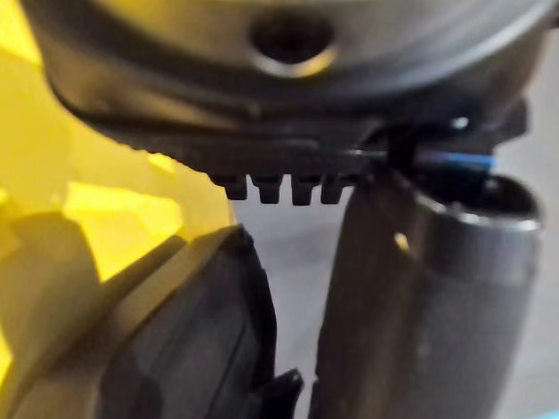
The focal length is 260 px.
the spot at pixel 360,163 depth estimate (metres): 0.060
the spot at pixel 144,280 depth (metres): 0.068
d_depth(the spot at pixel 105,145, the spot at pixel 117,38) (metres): 0.035
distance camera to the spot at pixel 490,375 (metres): 0.048
